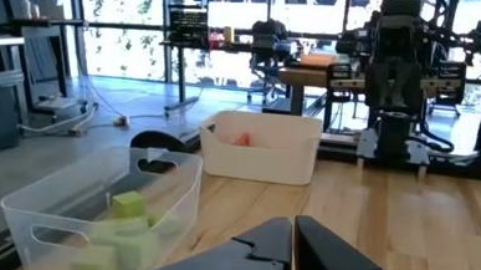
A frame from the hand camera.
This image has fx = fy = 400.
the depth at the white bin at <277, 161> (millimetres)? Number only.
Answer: 628
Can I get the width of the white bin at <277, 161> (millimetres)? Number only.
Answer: 183
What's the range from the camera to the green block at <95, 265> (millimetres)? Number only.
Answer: 357
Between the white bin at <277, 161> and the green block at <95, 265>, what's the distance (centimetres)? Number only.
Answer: 33.8
